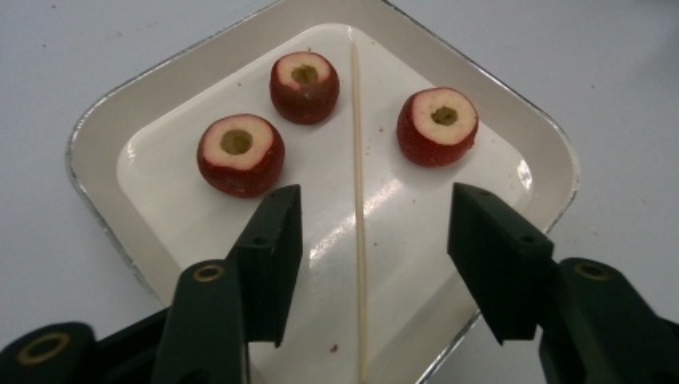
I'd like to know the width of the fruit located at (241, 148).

~3.0 cm.

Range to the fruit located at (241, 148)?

~13.1 cm.

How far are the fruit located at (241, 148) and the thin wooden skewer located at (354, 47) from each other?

~8.3 cm.

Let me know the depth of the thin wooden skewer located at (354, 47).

~17.3 cm.

